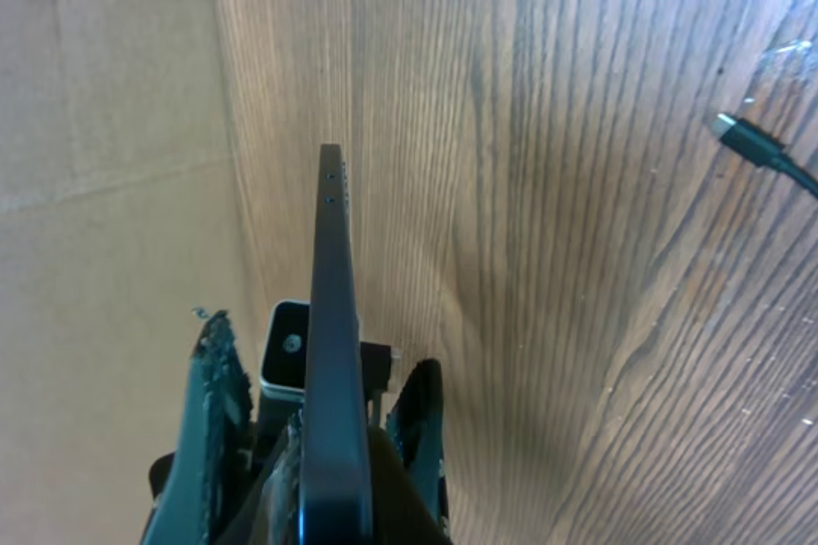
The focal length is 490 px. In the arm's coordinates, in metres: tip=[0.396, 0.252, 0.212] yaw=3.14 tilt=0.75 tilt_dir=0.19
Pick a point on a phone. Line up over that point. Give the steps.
Phone: pixel (330, 303)
Where the gripper would land: (664, 163)
Error right in the image ≈ -0.015 m
Error up in the image ≈ 0.022 m (measured in the arm's xy plane; from this camera angle, the point appears below the landing spot)
Image right, in the arm's axes = (cos(yaw), sin(yaw)) = (cos(3.14), sin(3.14)) = (-1.000, 0.002)
Image up, in the arm's axes = (-sin(yaw), cos(yaw)) = (-0.002, -1.000)
Move = error right × image right + error up × image up = -0.015 × (-1.000, 0.002) + 0.022 × (-0.002, -1.000) = (0.015, -0.022) m
Goal = tip + move = (0.396, 0.252) + (0.015, -0.022) = (0.411, 0.230) m
Length of the move = √(0.015² + (-0.022)²) = 0.027 m
Lined up already (within 0.02 m)? 0.027 ≥ 0.02, so no
